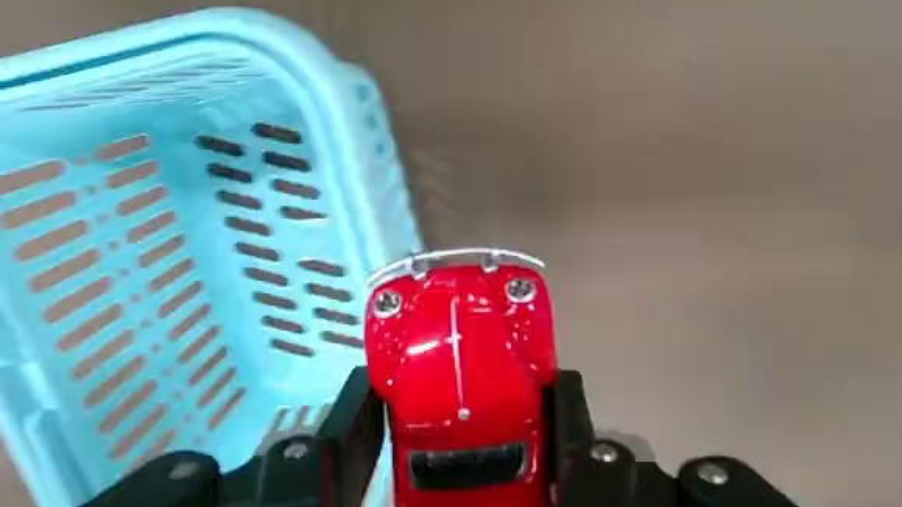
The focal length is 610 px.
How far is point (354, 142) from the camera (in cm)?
26.4
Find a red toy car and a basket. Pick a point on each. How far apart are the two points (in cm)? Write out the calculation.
Red toy car: pixel (461, 364), depth ≈ 12.8 cm
Basket: pixel (206, 197), depth ≈ 46.4 cm
Offset across the image ≈ 22.2 cm
Depth offset = 46.4 − 12.8 = 33.6 cm
Total distance = √(offset across the image² + depth offset²) = √(22.2² + 33.6²) = 40.3 cm
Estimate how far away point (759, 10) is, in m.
0.40
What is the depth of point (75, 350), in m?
0.35
